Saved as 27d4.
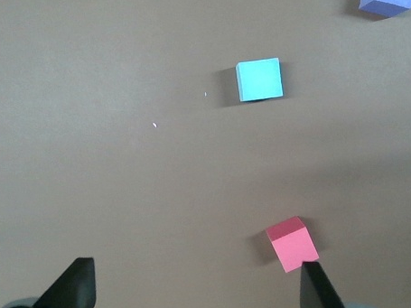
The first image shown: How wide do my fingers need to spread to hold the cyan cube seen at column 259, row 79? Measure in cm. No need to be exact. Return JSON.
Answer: {"value_cm": 7}
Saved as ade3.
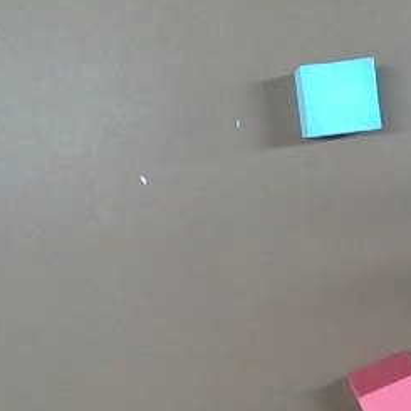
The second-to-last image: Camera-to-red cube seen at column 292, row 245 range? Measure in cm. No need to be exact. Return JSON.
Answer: {"value_cm": 57}
